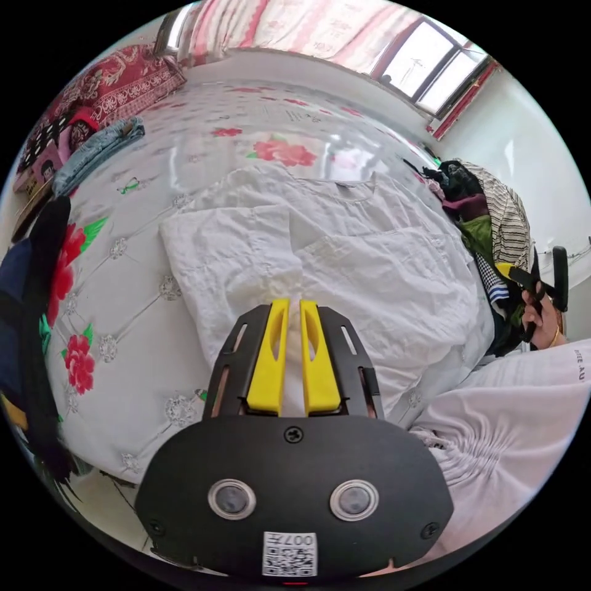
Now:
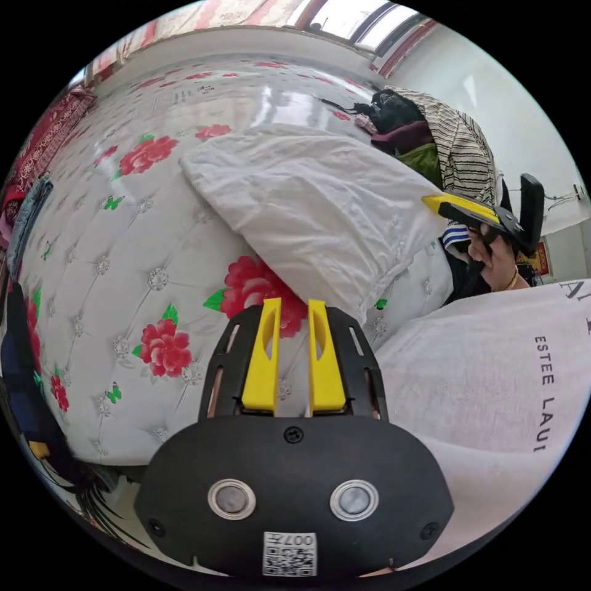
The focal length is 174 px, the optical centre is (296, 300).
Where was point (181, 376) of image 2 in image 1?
hidden
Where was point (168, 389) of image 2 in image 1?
hidden
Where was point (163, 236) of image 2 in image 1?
[332, 233]
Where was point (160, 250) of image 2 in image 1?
[331, 244]
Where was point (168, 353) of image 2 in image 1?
hidden
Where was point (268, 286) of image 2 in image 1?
hidden
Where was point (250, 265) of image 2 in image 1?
hidden
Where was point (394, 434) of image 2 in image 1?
on the gripper
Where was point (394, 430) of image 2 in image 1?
on the gripper
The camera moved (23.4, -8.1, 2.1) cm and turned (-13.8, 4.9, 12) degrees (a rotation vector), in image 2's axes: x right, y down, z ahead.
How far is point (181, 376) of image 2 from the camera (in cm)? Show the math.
In image 1: hidden, so can't triangulate
Depth ≈ 21.3 cm
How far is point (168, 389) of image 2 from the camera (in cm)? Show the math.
In image 1: hidden, so can't triangulate
Depth ≈ 20.2 cm
